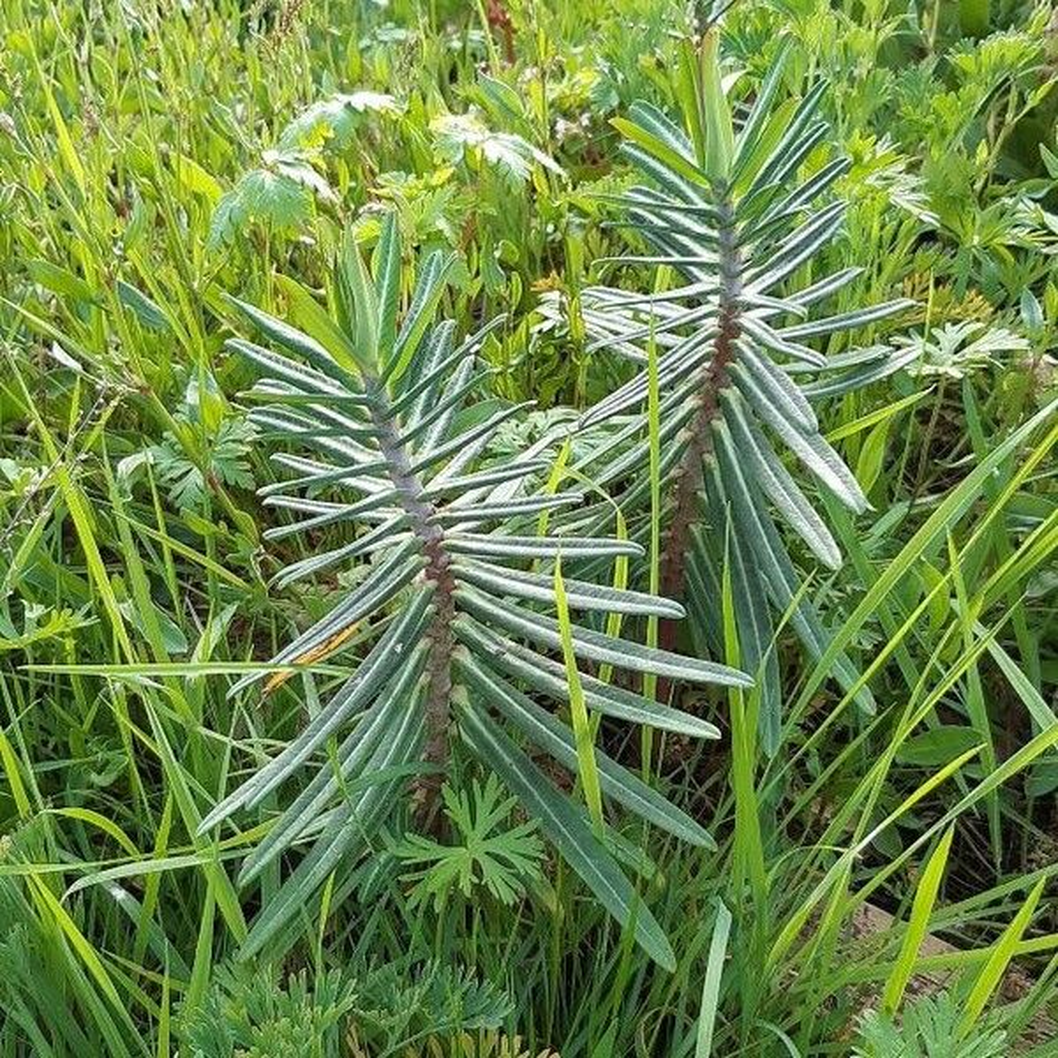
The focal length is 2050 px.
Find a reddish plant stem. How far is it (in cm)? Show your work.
Position in the image: (700, 427)
Opposite edges: (662, 695), (729, 198)
Span in pixels = sqrt((729 - 662)**2 + (695 - 198)**2) = 501 px
True span ~ 24.0 cm
Depth = focal length * true span / span in pixels = 2050 * 24.0 / 501 = 98.2 cm
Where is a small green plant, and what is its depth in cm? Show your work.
Position in the image: (475, 850)
Opposite edges: (402, 875), (536, 827)
Span in pixels = sqrt((536 - 402)**2 + (875 - 827)**2) = 142 px
True span ~ 6.2 cm
Depth = focal length * true span / span in pixels = 2050 * 6.2 / 142 = 89.5 cm
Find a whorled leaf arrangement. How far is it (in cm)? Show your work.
Position in the image: (436, 593)
Opposite edges: (346, 244), (658, 958)
Span in pixels = sqrt((658 - 346)**2 + (958 - 244)**2) = 779 px
True span ~ 34.1 cm
Depth = focal length * true span / span in pixels = 2050 * 34.1 / 779 = 89.7 cm
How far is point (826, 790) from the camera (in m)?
1.025
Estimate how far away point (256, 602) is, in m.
1.100
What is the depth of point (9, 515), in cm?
115.5
